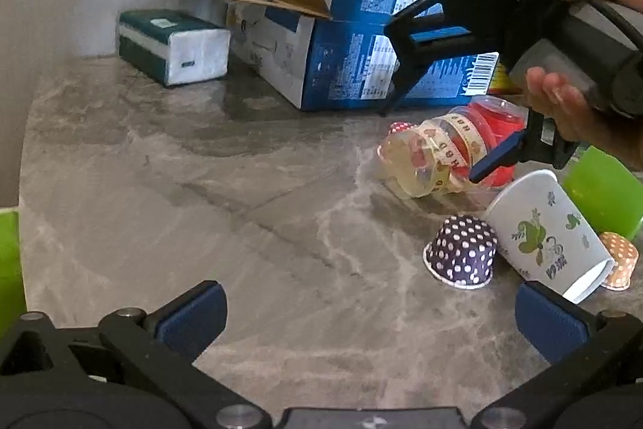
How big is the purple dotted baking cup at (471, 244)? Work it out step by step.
Physical size ~ 4.9 cm
Opposite edges: (444, 282), (487, 223)
Apparent size = sqrt((487 - 444)**2 + (282 - 223)**2) = 73 px
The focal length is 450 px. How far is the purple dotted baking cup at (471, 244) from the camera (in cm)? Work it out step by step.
Depth = focal length * physical size / apparent size = 450 * 4.9 / 73 = 30.2 cm
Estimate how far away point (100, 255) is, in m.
0.23
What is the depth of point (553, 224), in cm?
27.0
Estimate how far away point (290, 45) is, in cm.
46.5
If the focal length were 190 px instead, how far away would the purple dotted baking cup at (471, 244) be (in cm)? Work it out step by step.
Depth = focal length * physical size / apparent size = 190 * 4.9 / 73 = 12.8 cm
